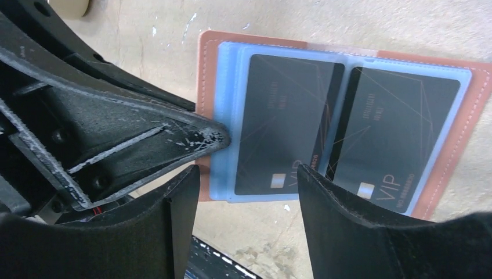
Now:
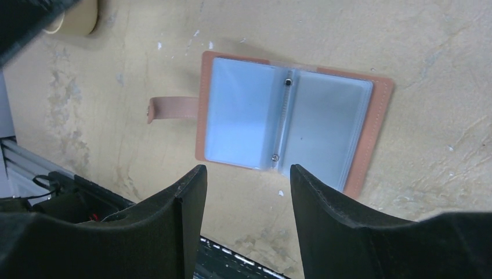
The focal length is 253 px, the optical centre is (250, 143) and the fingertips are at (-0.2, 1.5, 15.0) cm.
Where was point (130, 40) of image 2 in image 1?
[124, 24]
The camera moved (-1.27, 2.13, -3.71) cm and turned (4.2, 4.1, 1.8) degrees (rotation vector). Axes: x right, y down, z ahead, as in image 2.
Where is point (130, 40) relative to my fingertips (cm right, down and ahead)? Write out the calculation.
In image 1: (124, 24)
Lens distortion: small
Corrected for the turn = (124, 24) rotated by (-4.2, -4.1, -1.8) degrees = (101, 46)
Shift in x = 101 - 130 = -29 px
Pixels from centre = 101 - 250 = -149 px
Depth = (focal length * move right - pixels from centre * move ahead) / shift = (253 * (-1.27) - (-149) * (-3.71)) / (-29) = (-321.31 - 552.79) / (-29) = -874.1 / (-29) = 30.1 cm
Right of the camera ≈ -14.5 cm
Down from the camera ≈ -12.4 cm
From the fingertips = (right, down, depth) - fingertips = (-14.5, -12.4, 30.1) - (-0.2, 1.5, 15.0) = (-14.3, -13.9, 15.1) cm
If I closed now, would that point be between the fingertips? no
